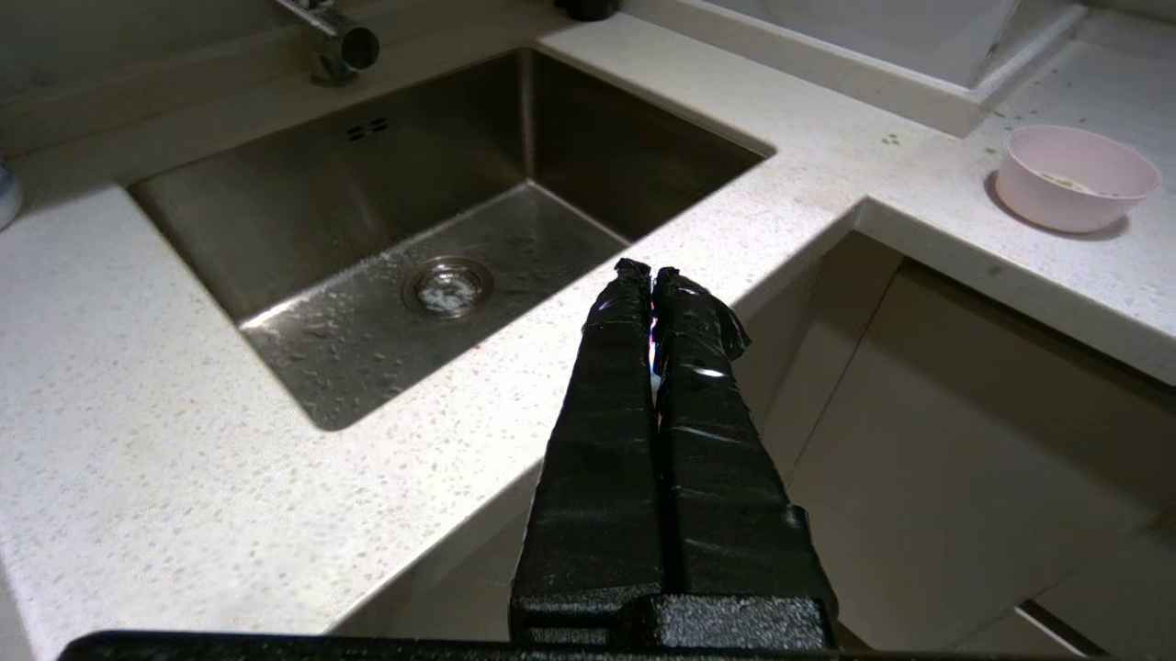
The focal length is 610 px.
To place the curved faucet at the small pink bowl at 1059,196, the robot would have to move it horizontally to the right in the image.
Pushing the small pink bowl at 1059,196 to the round drain strainer moves it, in depth from the camera, farther
To reach the round drain strainer, the small pink bowl at 1059,196 would have to move horizontally in the image, toward the left.
The small pink bowl at 1059,196 is the target; the vertical direction the curved faucet needs to travel in the image is down.
The answer for where the round drain strainer is vertically in the image relative to the curved faucet is down.
